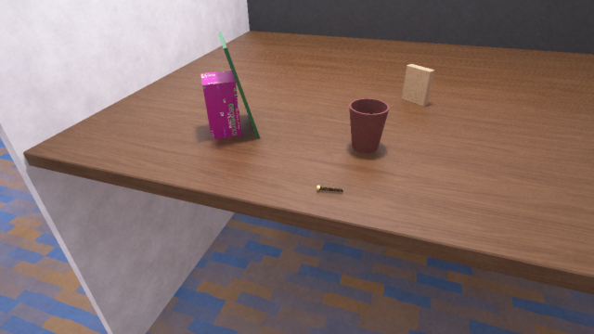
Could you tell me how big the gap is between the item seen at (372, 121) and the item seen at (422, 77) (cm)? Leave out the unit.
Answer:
19.1
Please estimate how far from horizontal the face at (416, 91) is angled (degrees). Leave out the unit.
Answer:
90
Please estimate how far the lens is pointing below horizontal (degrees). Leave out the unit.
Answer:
34
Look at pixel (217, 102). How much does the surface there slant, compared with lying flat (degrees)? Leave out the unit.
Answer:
90
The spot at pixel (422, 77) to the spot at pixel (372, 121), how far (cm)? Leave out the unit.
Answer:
25.0
